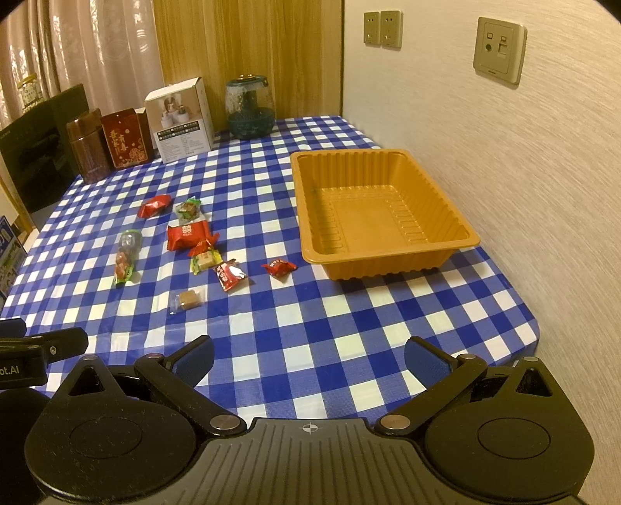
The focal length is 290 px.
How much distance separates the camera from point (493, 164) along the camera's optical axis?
0.327 meters

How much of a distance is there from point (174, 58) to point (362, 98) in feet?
1.704

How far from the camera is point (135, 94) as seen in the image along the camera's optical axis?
3.951 feet

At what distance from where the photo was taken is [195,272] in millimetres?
375

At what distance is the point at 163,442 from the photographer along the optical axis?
4.6 centimetres

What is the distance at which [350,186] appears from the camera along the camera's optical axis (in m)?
0.507

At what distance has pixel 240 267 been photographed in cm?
38.2

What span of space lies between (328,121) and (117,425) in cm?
87.2

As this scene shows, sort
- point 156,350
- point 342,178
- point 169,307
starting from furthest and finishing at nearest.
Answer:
point 342,178, point 169,307, point 156,350

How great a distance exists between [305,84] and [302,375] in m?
0.778

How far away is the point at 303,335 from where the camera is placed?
0.306m

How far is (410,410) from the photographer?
0.199ft

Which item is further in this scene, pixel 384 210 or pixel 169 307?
pixel 384 210

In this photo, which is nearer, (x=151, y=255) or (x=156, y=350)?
(x=156, y=350)

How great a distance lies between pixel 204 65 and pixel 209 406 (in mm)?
830

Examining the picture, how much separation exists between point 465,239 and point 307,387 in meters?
0.251

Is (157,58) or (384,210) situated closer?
(384,210)

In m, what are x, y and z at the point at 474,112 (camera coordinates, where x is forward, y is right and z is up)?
(0.328, 0.241, 0.227)

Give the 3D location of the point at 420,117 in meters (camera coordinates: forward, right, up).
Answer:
(0.460, 0.209, 0.280)

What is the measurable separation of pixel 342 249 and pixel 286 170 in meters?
0.258

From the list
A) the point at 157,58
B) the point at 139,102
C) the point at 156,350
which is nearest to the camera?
the point at 156,350

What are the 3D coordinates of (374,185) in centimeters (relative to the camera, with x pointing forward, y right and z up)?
(50.9, 12.0, 15.2)

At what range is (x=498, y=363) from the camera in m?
0.261
